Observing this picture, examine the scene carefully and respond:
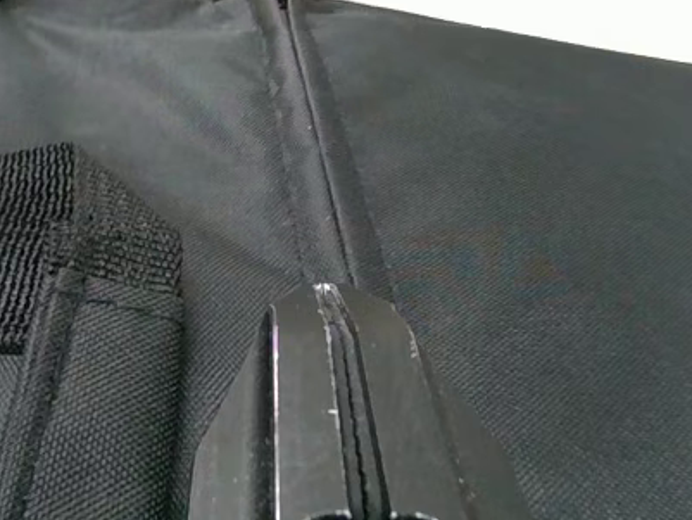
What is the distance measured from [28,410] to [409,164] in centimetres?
10.9

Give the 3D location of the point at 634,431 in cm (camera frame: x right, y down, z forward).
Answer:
(5.2, 3.1, 13.1)

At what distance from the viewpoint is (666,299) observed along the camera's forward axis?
16.1cm

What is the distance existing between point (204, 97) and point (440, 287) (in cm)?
8.4

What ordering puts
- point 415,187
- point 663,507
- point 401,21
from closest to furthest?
1. point 663,507
2. point 415,187
3. point 401,21

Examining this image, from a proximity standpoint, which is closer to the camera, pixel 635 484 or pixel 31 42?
pixel 635 484

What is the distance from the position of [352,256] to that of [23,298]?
0.065 m

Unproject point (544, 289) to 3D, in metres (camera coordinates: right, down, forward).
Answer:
(0.042, 0.006, 0.150)

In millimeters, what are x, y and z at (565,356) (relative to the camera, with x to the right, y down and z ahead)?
(42, 19, 138)

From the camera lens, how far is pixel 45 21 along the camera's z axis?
0.627 ft

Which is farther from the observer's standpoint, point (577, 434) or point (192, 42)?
point (192, 42)

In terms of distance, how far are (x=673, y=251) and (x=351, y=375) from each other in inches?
5.20

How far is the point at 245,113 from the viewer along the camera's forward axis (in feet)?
0.579

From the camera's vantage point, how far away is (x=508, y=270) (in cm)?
15.2

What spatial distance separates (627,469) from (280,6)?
167 mm

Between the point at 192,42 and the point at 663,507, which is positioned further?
the point at 192,42

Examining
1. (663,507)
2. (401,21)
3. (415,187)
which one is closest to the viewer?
(663,507)

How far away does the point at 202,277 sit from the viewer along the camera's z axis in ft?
0.438

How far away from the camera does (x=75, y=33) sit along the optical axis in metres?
0.190

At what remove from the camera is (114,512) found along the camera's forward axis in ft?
0.286

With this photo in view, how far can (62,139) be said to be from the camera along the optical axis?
0.158m

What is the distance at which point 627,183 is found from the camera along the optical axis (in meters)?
0.192

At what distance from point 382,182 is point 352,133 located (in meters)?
0.020
